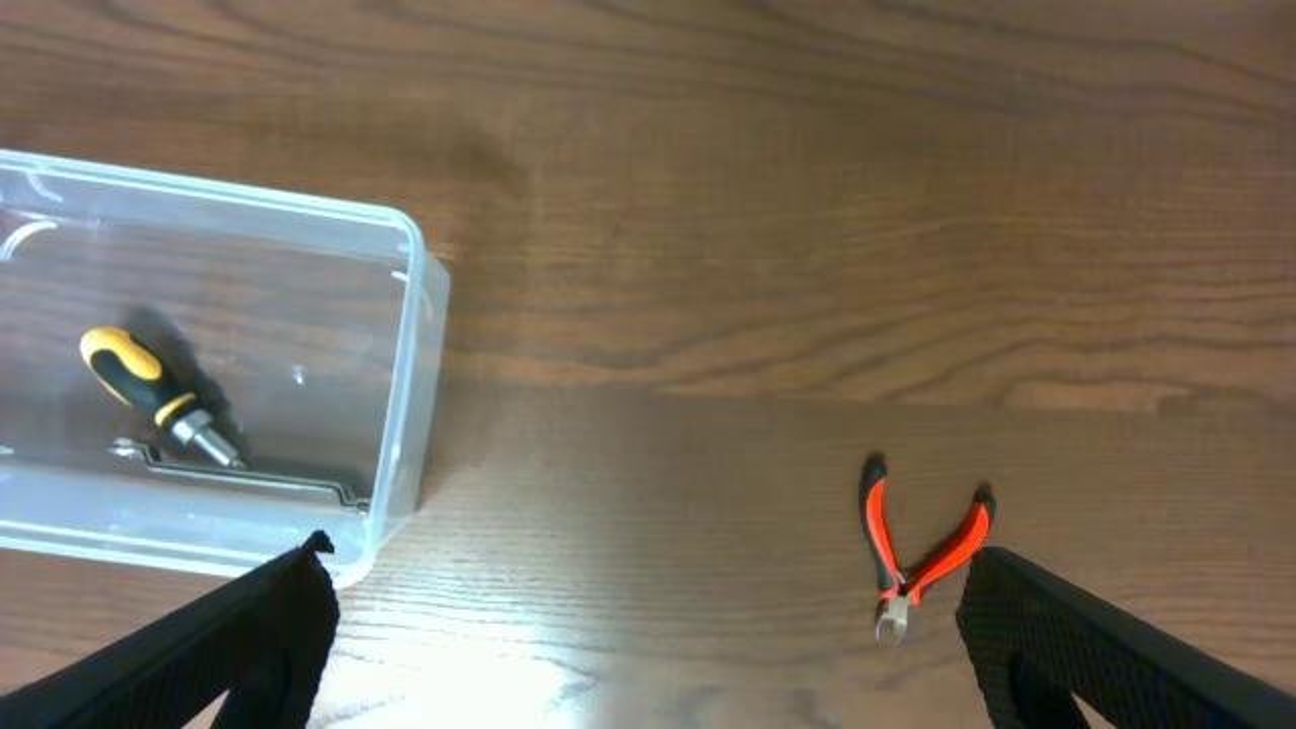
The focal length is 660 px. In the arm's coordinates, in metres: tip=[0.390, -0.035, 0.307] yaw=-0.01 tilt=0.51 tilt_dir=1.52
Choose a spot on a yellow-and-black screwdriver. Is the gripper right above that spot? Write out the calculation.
Yellow-and-black screwdriver: at (128, 367)
Going straight down, the gripper lands at: (631, 460)
Offset right in the image ≈ -0.290 m
Offset up in the image ≈ 0.052 m
Image right, in the arm's axes = (cos(yaw), sin(yaw)) = (cos(-0.01), sin(-0.01)) = (1.000, -0.010)
Image up, in the arm's axes = (-sin(yaw), cos(yaw)) = (0.010, 1.000)
Move = offset right × image right + offset up × image up = -0.290 × (1.000, -0.010) + 0.052 × (0.010, 1.000) = (-0.289, 0.055) m
New position = tip + move = (0.390, -0.035) + (-0.289, 0.055) = (0.101, 0.020) m
Length of the move = √((-0.289)² + 0.055²) = 0.294 m
Lined up (within 0.02 m)? 0.294 ≥ 0.02, so no
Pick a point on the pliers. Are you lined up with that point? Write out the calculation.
Pliers: at (902, 588)
Going straight down, the gripper lands at: (631, 460)
Offset right in the image ≈ 0.169 m
Offset up in the image ≈ -0.078 m
Image right, in the arm's axes = (cos(yaw), sin(yaw)) = (cos(-0.01), sin(-0.01)) = (1.000, -0.010)
Image up, in the arm's axes = (-sin(yaw), cos(yaw)) = (0.010, 1.000)
Move = offset right × image right + offset up × image up = 0.169 × (1.000, -0.010) + (-0.078) × (0.010, 1.000) = (0.168, -0.080) m
New position = tip + move = (0.390, -0.035) + (0.168, -0.080) = (0.558, -0.115) m
Length of the move = √(0.168² + (-0.080)²) = 0.186 m
Lined up (within 0.02 m)? 0.186 ≥ 0.02, so no
